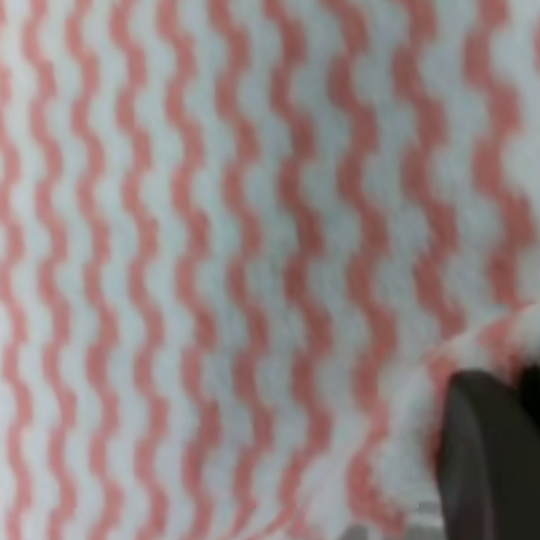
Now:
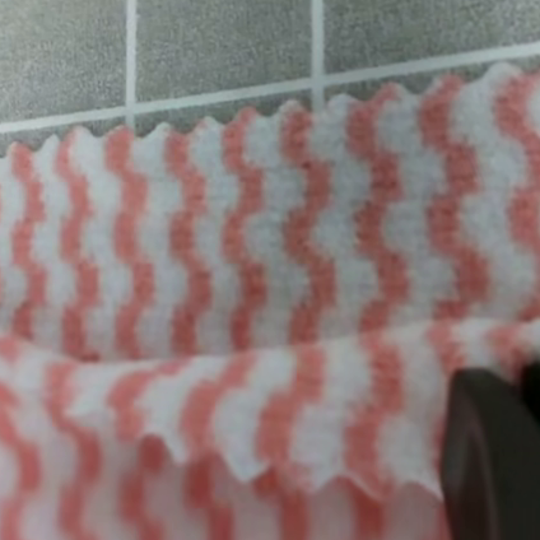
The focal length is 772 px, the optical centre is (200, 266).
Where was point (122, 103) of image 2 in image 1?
out of view
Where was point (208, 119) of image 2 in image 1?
out of view
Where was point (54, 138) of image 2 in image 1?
out of view
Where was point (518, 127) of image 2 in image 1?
out of view
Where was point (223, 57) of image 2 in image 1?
out of view
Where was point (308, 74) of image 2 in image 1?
out of view
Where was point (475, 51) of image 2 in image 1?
out of view
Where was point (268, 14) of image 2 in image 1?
out of view
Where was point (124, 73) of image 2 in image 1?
out of view
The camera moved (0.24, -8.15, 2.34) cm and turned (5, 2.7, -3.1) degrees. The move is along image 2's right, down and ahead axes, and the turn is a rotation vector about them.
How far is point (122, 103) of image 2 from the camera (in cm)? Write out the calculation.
Match in image 1: out of view, so can't triangulate
Depth ≈ 18.9 cm
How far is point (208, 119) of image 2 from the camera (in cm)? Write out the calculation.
Match in image 1: out of view, so can't triangulate
Depth ≈ 17.9 cm
